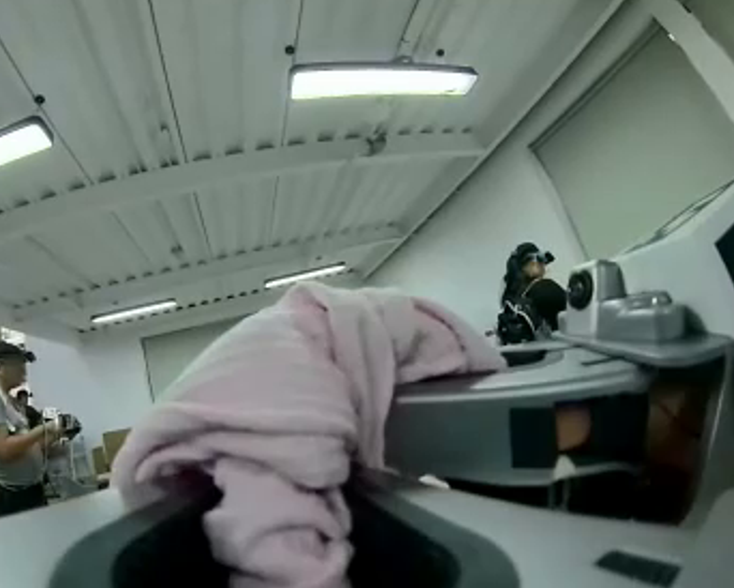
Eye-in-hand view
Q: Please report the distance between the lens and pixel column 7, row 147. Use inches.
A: 33.3 in.
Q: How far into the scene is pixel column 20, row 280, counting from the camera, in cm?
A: 216.2 cm.
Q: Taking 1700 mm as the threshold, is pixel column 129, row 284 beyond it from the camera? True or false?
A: True.
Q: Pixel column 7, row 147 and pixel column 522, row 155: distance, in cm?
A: 385.6 cm.
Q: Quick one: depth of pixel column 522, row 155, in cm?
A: 301.6 cm.
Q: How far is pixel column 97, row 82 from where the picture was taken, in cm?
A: 112.4 cm.
